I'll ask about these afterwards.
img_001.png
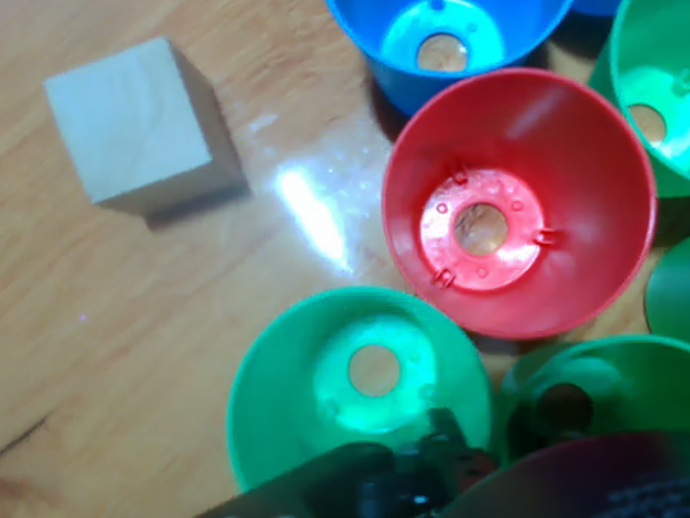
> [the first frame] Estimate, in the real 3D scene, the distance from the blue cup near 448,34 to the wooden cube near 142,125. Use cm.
13.8 centimeters
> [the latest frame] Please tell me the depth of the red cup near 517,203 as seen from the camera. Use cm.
29.8 centimeters
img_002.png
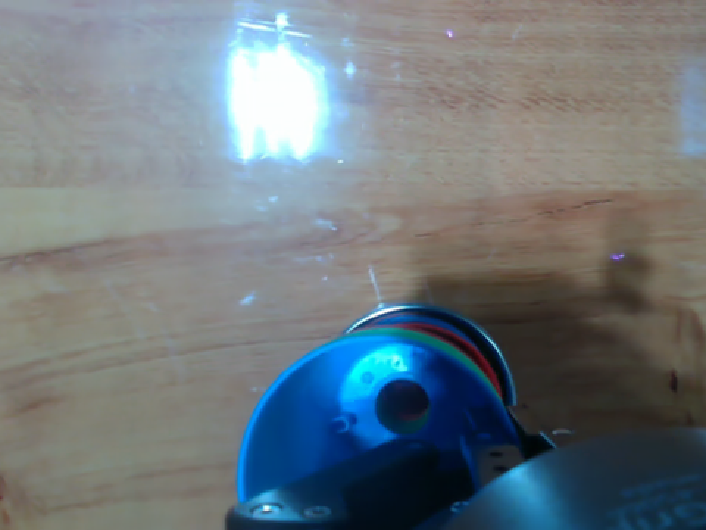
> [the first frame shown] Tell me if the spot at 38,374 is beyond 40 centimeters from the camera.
nope
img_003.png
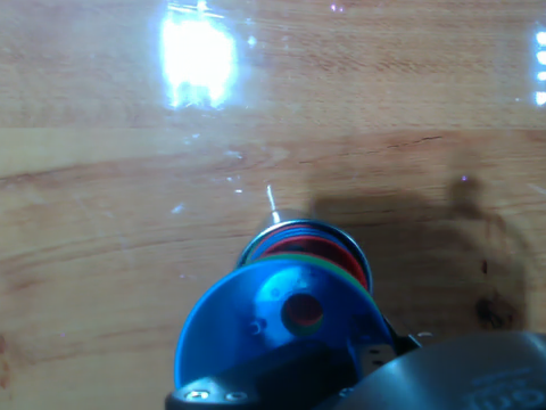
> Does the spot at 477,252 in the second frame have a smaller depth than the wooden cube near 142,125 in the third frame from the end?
nope
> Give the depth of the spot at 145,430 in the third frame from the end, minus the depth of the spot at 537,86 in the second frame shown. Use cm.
-9.8 centimeters
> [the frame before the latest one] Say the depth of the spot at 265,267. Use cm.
42.3 centimeters
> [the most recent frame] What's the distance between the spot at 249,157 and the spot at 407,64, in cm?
15.9 centimeters
